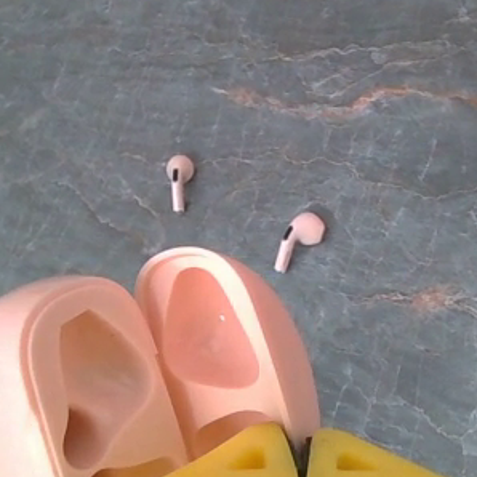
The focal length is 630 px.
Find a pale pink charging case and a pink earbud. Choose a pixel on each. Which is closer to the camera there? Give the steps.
Pale pink charging case: pixel (88, 391), depth ≈ 8.4 cm
Pink earbud: pixel (306, 231), depth ≈ 30.1 cm
Comparison: 8.4 < 30.1
Closer to the camera: pale pink charging case
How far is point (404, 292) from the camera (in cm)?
28.3
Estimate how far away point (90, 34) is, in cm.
43.6
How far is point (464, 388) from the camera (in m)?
0.258
